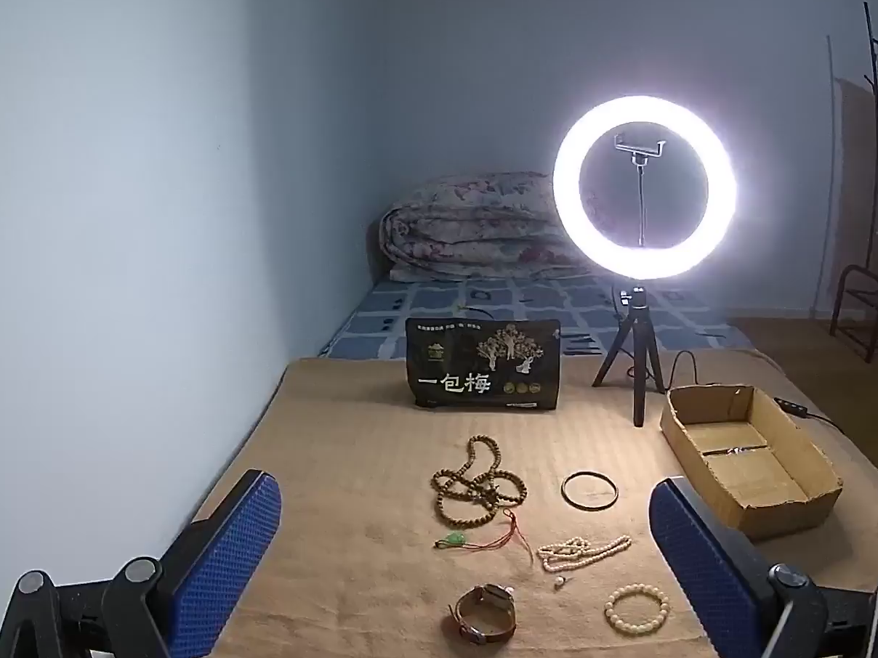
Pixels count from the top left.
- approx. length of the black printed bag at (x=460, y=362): 234 millimetres.
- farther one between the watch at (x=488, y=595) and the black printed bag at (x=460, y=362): The black printed bag.
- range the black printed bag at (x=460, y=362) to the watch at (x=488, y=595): 375 millimetres.
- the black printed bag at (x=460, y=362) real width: 132 millimetres.
